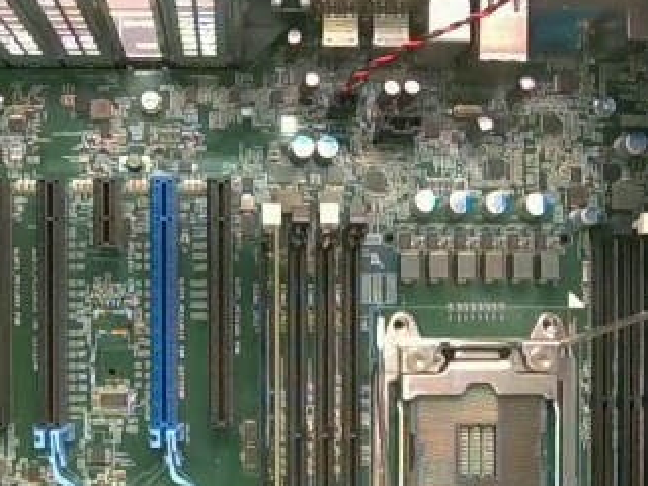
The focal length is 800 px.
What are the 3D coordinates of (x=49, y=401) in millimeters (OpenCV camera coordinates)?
(-99, 57, 276)

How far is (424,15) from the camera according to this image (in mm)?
293

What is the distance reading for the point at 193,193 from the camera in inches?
11.66

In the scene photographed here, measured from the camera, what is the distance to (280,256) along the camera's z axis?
29.3 cm

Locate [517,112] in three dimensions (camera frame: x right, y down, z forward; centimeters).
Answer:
(7.2, -4.8, 31.4)

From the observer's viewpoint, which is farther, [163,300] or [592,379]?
[592,379]

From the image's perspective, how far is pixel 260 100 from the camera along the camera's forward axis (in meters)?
0.30

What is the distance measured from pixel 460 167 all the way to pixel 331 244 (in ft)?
0.19

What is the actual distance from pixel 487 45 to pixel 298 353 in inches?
4.94

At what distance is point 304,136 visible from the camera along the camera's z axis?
0.29m

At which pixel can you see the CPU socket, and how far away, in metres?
[472,458], 0.297 metres

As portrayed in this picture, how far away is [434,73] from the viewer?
0.31 metres

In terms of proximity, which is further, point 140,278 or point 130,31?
point 140,278

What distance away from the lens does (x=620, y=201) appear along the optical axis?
31.0cm

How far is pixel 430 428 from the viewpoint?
0.968 feet

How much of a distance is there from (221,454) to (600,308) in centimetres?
15.2

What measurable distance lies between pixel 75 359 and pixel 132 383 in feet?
0.07
